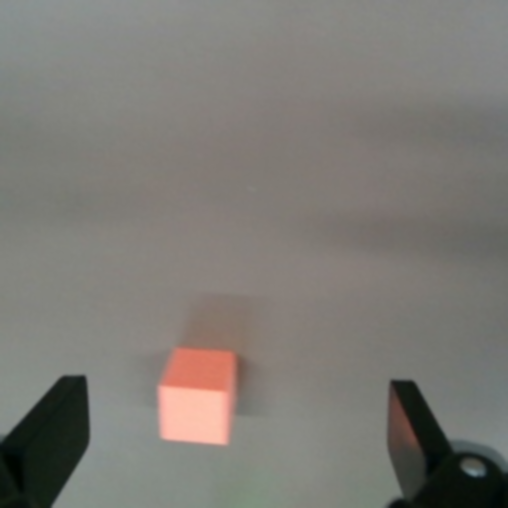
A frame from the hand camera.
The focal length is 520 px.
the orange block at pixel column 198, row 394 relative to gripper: Left by 2.3 in; down by 5.9 in; forward by 11.3 in
